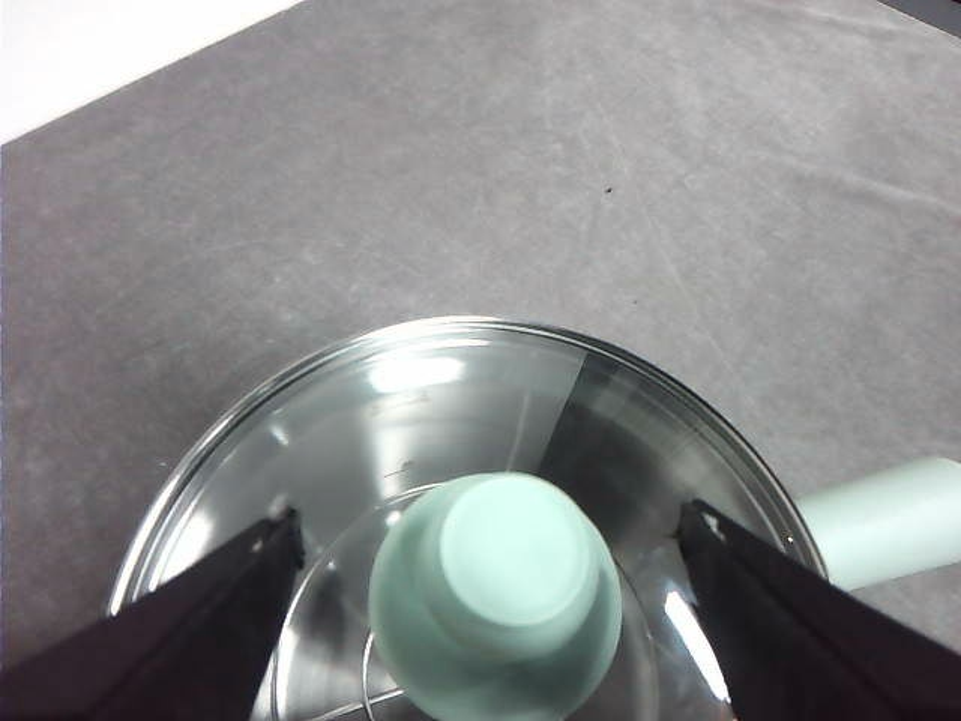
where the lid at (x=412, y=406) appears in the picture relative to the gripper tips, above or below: above
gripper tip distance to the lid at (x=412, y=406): 7.1 centimeters
